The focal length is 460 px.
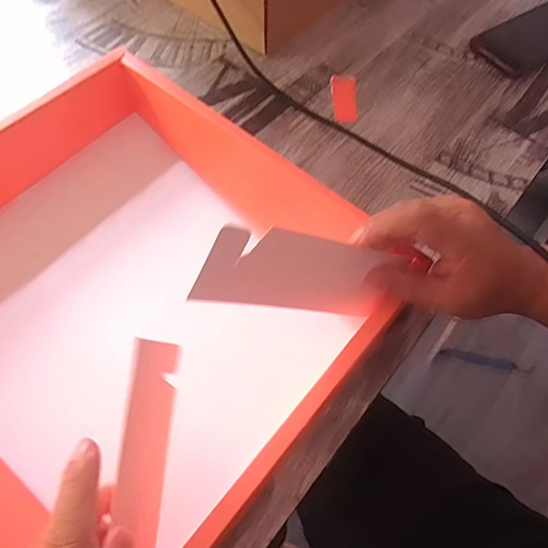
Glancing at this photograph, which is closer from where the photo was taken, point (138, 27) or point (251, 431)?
point (251, 431)

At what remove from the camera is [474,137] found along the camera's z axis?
0.493 meters

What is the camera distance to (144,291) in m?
0.432

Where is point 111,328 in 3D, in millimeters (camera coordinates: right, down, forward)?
(-144, 48, 421)

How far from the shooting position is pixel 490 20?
0.577 meters

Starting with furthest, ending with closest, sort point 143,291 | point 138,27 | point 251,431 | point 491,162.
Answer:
point 138,27 → point 491,162 → point 143,291 → point 251,431

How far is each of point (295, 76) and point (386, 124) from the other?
0.402ft

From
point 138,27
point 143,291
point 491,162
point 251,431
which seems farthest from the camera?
point 138,27

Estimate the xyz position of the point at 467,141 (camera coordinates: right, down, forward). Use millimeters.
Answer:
(209, -142, 488)

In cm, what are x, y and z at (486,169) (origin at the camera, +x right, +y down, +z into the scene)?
(22.2, -10.9, 47.2)

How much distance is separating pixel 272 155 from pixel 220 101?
0.511 feet

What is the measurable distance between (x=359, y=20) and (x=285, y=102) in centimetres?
18.4

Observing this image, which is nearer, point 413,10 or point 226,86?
point 226,86

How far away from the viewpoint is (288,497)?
0.326 meters

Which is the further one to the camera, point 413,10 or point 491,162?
point 413,10

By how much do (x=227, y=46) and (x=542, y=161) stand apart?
377mm

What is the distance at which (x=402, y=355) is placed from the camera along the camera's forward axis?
1.269ft

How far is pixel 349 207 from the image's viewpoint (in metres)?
0.367

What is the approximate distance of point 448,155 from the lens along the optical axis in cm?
48.0

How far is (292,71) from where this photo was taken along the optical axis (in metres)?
0.536

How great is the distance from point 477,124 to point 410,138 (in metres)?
0.084

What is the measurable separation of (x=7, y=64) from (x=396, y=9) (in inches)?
18.71

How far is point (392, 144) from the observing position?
1.591 feet
